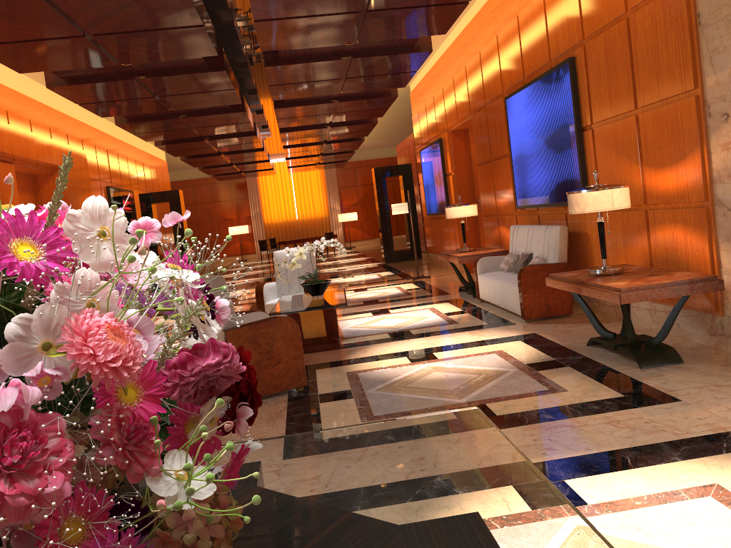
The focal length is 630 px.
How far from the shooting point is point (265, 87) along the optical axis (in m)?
13.1

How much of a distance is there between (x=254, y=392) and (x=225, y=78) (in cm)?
806

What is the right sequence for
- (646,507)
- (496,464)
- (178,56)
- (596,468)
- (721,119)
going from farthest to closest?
1. (178,56)
2. (721,119)
3. (596,468)
4. (646,507)
5. (496,464)

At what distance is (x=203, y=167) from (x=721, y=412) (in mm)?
17522

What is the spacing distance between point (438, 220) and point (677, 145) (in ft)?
28.1

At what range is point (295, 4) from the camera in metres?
5.83

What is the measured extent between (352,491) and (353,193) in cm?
2676

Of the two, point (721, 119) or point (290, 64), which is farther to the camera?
point (290, 64)

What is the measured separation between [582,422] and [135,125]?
31.0ft

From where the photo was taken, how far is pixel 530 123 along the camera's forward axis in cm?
744

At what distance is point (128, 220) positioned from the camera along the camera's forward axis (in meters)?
14.9

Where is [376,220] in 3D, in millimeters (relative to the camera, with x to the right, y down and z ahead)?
(489, -1264, 27967)

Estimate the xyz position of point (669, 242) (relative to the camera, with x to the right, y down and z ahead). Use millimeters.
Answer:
(2403, -51, 5004)

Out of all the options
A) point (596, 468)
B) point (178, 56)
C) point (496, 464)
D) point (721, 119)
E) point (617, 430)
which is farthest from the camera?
point (178, 56)

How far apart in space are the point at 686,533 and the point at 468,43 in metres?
8.53

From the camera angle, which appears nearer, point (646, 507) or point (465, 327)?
point (646, 507)

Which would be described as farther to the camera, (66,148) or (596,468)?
(66,148)

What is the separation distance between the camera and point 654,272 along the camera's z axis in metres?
4.65

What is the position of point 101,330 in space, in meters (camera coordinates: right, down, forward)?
(-0.26, 0.08, 0.61)

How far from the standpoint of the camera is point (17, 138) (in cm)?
916

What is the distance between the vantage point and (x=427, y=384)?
4.60 m

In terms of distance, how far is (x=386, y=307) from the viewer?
8685mm

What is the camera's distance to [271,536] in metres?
1.08
